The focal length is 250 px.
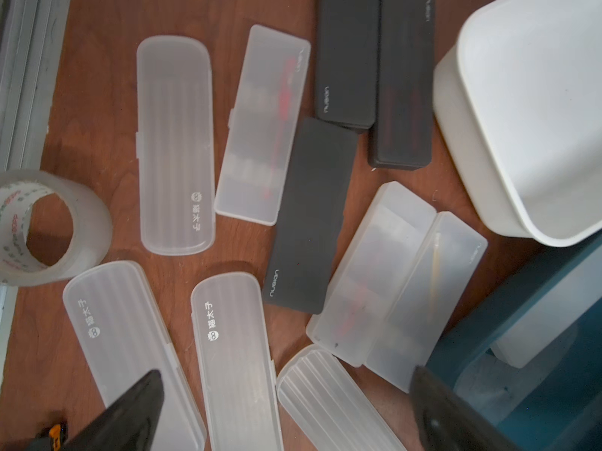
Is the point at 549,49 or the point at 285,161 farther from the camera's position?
the point at 549,49

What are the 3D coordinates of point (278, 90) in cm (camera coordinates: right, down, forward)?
(-2.6, -14.1, 28.2)

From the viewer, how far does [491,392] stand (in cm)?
33.5

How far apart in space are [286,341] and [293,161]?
19.6 centimetres

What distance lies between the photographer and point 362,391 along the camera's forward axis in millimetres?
315

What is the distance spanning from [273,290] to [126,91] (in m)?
0.259

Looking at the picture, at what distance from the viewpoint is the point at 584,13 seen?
1.211 ft

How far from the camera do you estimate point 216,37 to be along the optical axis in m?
0.288

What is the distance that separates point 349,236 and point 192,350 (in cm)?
21.8

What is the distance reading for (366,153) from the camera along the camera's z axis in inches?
12.47

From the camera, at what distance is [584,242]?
0.958 feet

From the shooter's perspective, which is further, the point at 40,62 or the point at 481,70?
the point at 481,70

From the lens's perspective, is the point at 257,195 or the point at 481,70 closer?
the point at 257,195

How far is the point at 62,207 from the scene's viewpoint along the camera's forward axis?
254mm

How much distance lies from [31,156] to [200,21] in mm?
229

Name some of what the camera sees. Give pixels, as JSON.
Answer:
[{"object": "clear tape roll", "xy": [36, 227]}]

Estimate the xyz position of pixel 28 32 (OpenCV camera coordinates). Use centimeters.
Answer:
(-29.7, -19.7, 26.4)

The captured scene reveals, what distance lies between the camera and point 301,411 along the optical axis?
0.298 m
